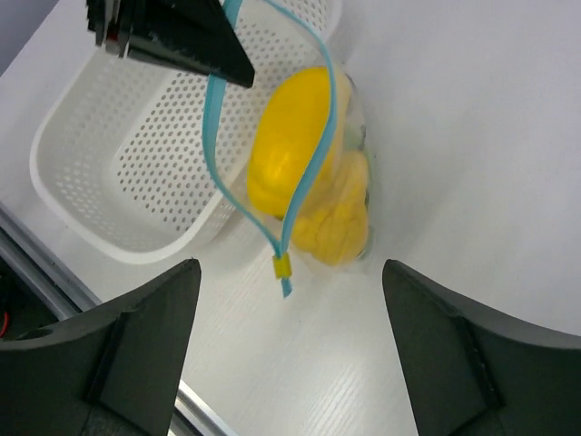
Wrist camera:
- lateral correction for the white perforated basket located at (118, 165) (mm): left by 222
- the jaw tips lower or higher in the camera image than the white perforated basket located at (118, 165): lower
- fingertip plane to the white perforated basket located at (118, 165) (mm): 265
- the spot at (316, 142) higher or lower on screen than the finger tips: higher
